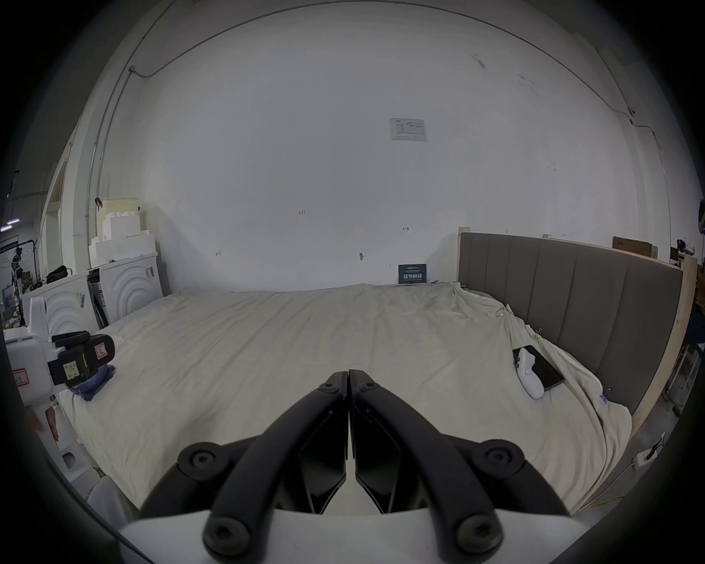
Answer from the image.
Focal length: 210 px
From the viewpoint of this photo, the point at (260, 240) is 1210 millimeters away.
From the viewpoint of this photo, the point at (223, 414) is 316 millimeters away.
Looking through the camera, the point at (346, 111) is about 998 millimeters away.
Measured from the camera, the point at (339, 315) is 794 millimeters away.
